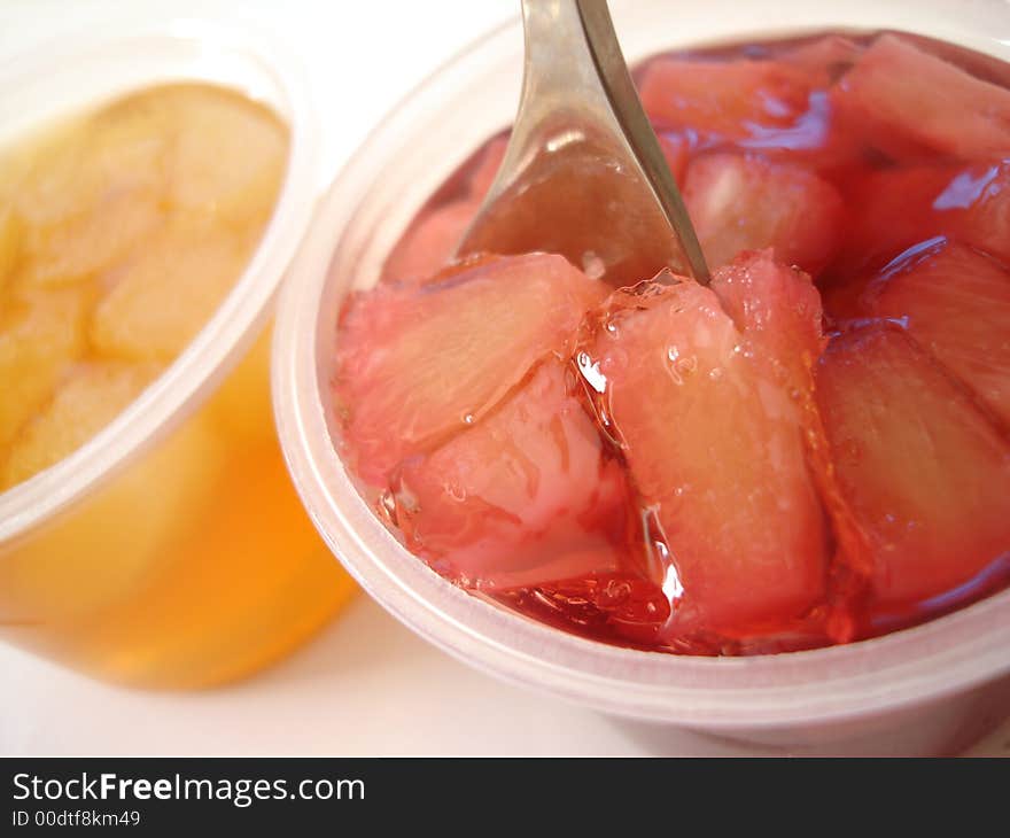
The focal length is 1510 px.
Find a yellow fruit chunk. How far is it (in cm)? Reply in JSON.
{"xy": [88, 198], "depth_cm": 15.2}
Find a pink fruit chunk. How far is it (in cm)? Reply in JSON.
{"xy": [709, 457], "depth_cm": 11.0}
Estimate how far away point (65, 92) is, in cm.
16.6
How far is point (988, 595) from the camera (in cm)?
10.5
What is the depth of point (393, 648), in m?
0.144
